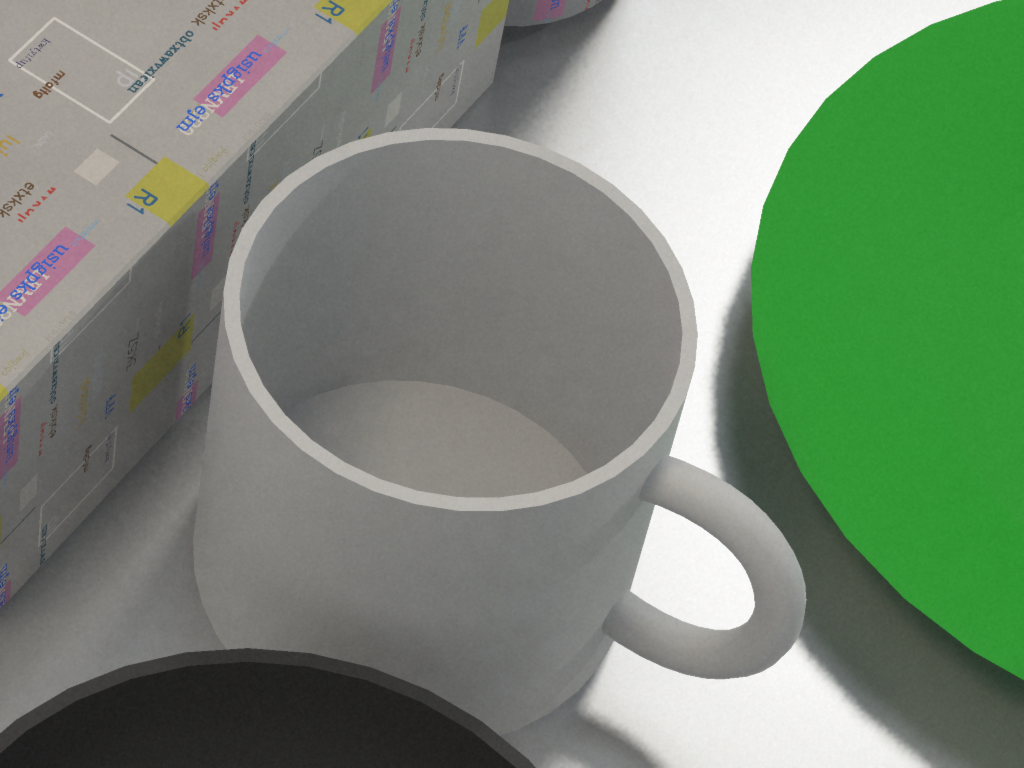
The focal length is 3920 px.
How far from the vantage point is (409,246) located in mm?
794

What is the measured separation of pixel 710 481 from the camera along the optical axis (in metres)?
0.74

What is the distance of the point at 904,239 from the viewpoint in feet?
2.84

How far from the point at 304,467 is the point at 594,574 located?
0.07 m

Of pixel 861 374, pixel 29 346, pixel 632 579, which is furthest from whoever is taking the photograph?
pixel 861 374

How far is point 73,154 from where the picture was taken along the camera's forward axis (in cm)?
76.2

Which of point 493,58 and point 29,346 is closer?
point 29,346

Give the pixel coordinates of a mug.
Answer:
(463,386)

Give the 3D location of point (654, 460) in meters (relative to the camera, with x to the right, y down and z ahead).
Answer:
(0.027, 0.014, 0.739)

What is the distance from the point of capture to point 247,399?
72.8cm

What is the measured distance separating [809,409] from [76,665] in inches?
6.41

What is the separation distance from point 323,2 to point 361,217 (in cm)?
4.6

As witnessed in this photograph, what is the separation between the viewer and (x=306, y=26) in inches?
31.06

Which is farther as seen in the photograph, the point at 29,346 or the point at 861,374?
the point at 861,374

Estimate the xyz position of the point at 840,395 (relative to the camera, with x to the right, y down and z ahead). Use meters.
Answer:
(0.070, 0.002, 0.832)

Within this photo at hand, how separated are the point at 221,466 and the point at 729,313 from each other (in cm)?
14.9

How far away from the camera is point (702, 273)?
0.86m

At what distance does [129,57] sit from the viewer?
0.78m
